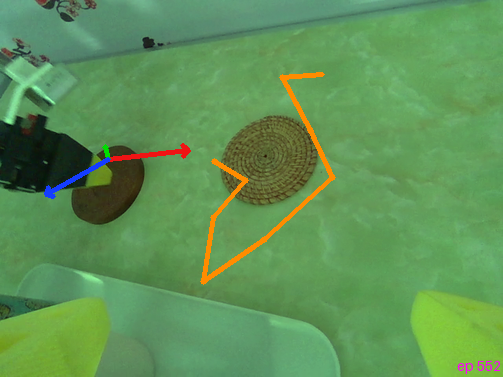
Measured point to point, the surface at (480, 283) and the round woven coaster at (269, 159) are 21 cm apart.
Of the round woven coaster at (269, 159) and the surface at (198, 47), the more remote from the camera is the surface at (198, 47).
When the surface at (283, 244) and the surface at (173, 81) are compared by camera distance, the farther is the surface at (173, 81).
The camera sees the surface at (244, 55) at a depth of 42 cm.
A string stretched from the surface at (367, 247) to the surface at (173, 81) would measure 36 cm.
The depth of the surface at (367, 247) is 26 cm.
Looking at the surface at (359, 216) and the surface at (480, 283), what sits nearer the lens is the surface at (480, 283).
